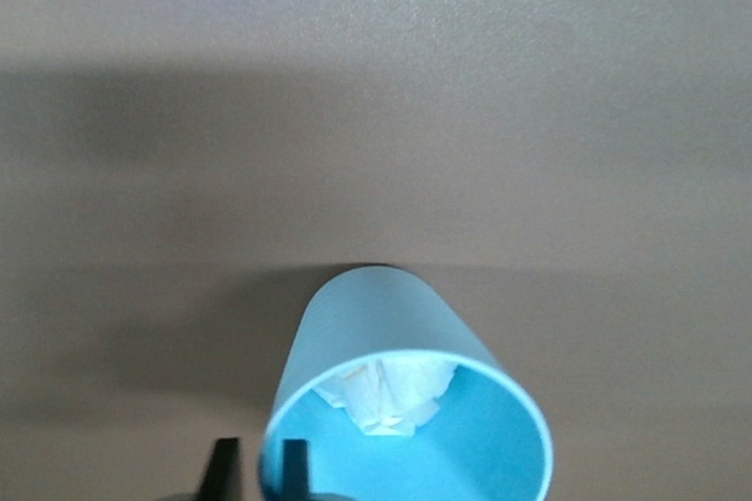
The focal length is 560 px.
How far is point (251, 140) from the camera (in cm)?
19.6
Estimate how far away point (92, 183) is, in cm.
20.2
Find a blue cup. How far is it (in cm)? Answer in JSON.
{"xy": [474, 470], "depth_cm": 16.8}
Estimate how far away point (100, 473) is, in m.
0.253
